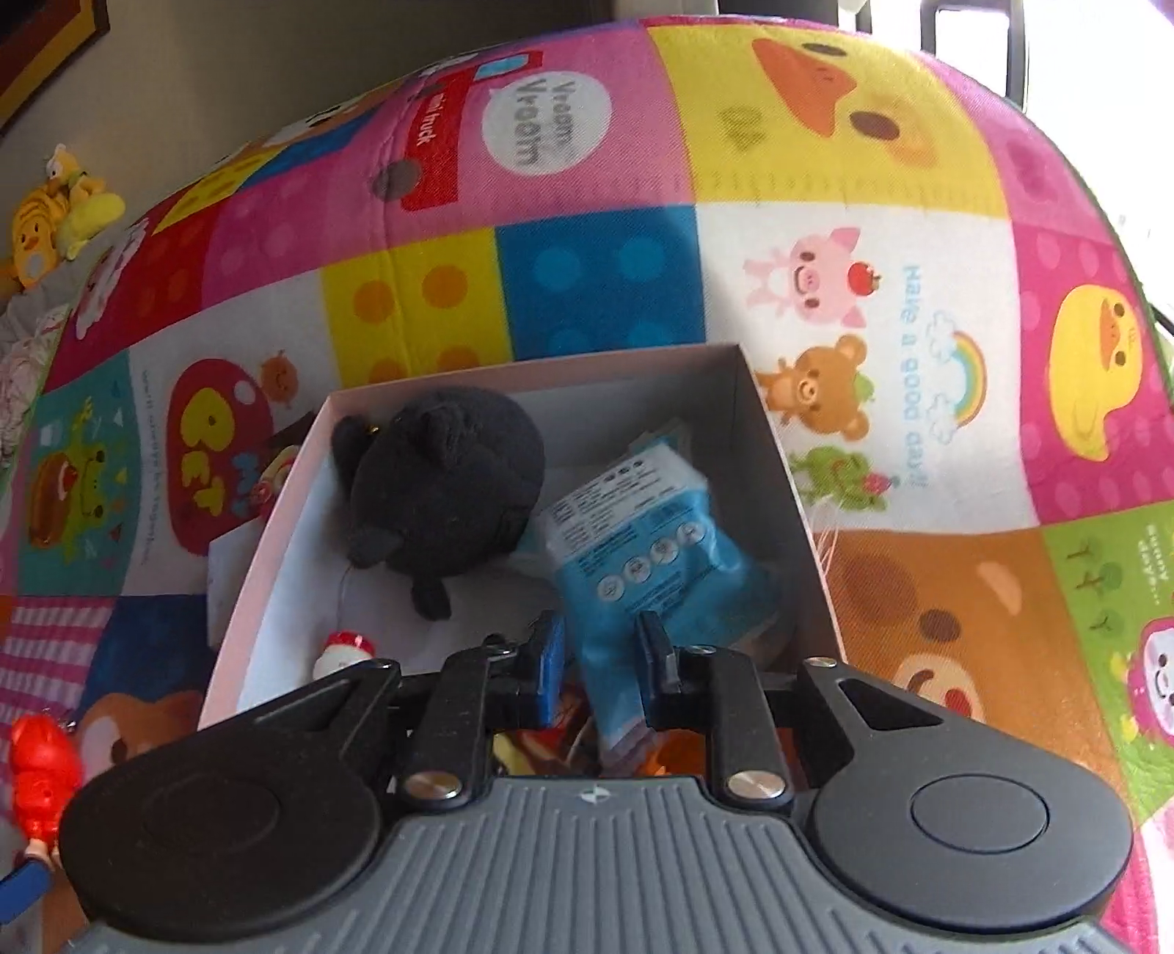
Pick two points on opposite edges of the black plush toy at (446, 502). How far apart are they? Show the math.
Actual span ≈ 7.8 cm
Opposite edges: (351, 517), (540, 488)
Span in the image = √((540 - 351)² + (517 - 488)²) = 191 px
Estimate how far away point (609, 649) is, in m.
0.168
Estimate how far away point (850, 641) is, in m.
0.200
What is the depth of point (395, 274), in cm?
25.9
